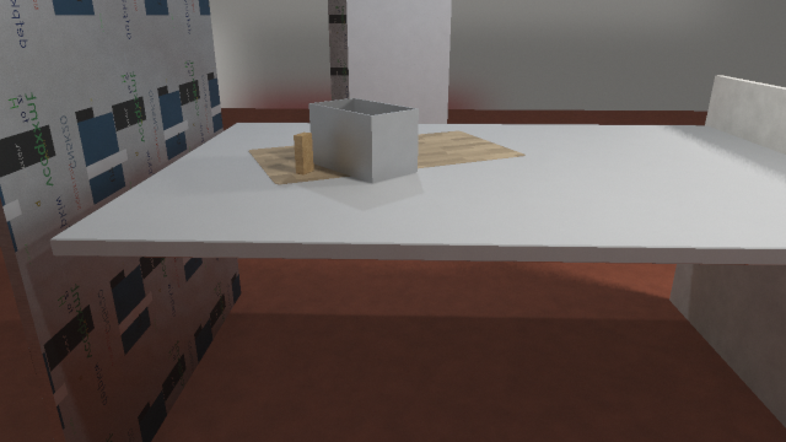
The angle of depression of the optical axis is 21°.
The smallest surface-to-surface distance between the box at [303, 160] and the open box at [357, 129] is 3.5 cm.
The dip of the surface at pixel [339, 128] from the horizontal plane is 90°.
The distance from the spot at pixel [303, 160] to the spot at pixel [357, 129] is 13.9 cm.
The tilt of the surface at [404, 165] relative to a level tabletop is 90°.
